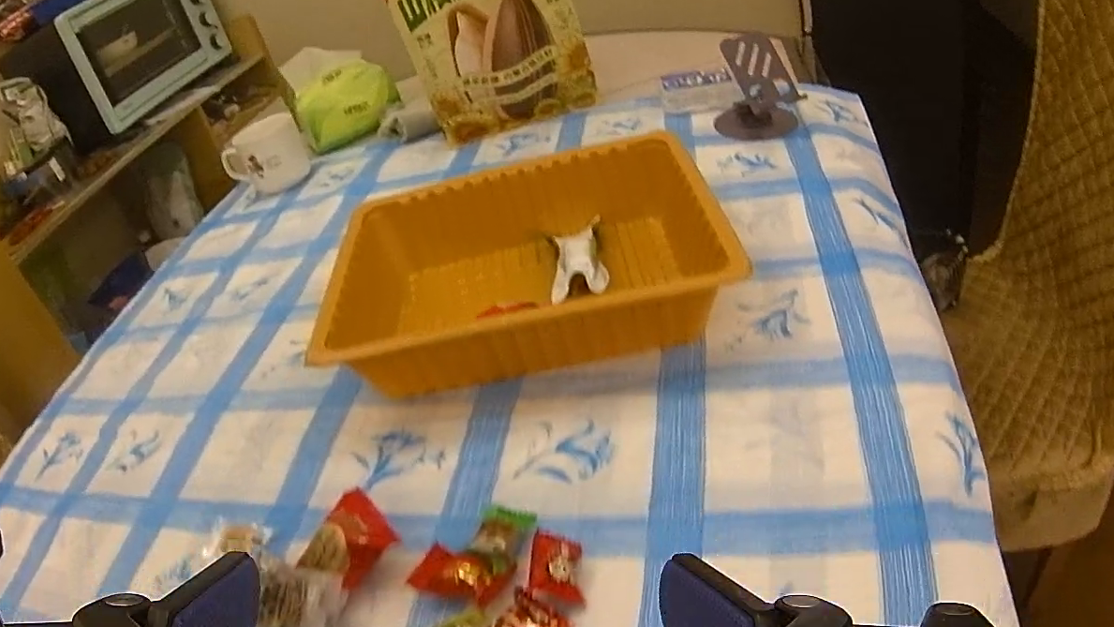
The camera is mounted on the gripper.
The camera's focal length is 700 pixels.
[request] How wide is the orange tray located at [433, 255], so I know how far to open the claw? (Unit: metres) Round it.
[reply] Probably around 0.28 metres.
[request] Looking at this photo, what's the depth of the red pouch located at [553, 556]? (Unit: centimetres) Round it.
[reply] Roughly 33 centimetres.
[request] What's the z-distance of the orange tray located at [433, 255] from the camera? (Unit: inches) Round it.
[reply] 23 inches or so.
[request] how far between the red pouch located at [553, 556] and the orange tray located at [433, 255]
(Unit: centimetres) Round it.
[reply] It comes to 32 centimetres.
